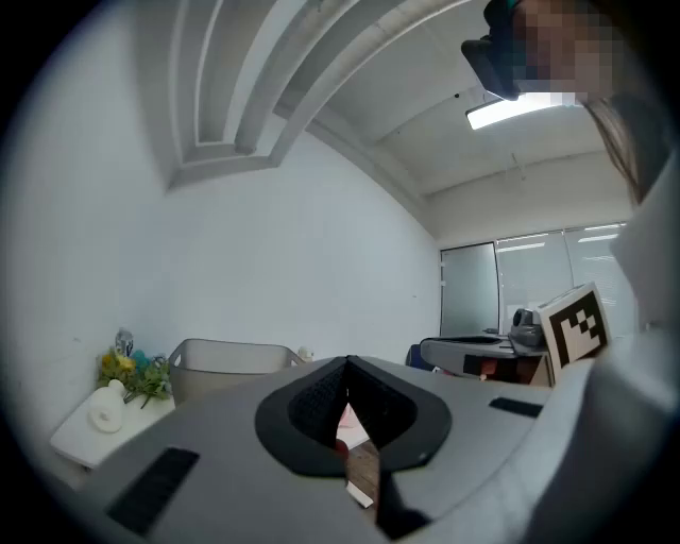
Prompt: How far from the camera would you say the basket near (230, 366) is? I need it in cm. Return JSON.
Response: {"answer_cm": 45.8}

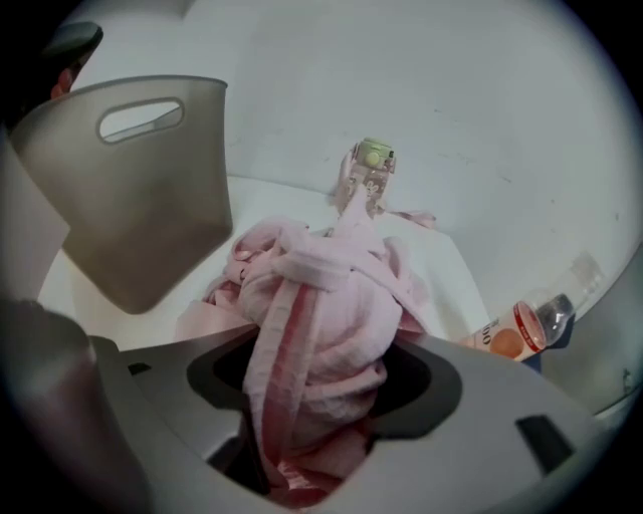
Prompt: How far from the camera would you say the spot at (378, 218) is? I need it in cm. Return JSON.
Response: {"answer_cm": 37.2}

